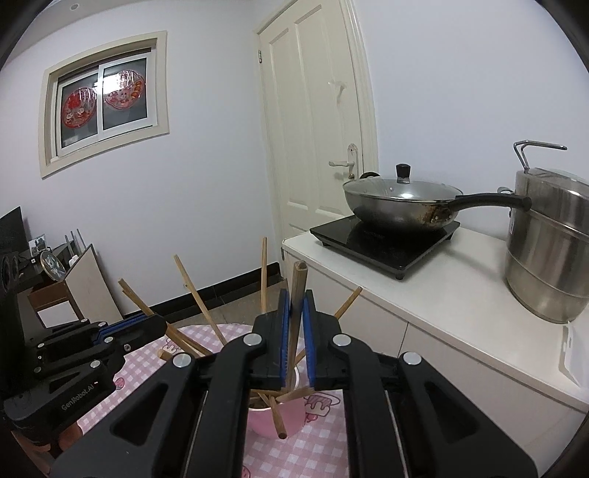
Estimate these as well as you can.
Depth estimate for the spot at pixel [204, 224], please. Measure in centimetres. about 152.4 centimetres
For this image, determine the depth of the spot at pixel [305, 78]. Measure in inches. about 39.1 inches
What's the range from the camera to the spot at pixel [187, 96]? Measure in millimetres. about 1193 millimetres
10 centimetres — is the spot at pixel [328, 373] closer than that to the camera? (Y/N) Y
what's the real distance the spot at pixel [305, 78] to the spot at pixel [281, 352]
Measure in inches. about 50.9 inches
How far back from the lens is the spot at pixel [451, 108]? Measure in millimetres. about 497 millimetres
